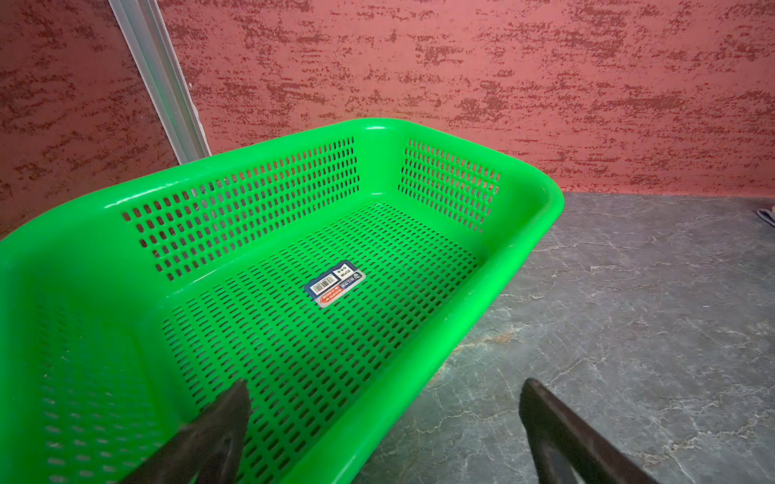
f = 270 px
Someone sees this photo directly on a screen. Which half, right or left, should they look at to find the part of the bright green perforated basket at <157, 303>? Return JSON.

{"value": "left"}

If the left and right halves of the photo were swapped, would the part of the bright green perforated basket at <157, 303> end up in the right half? Return JSON.

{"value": "yes"}

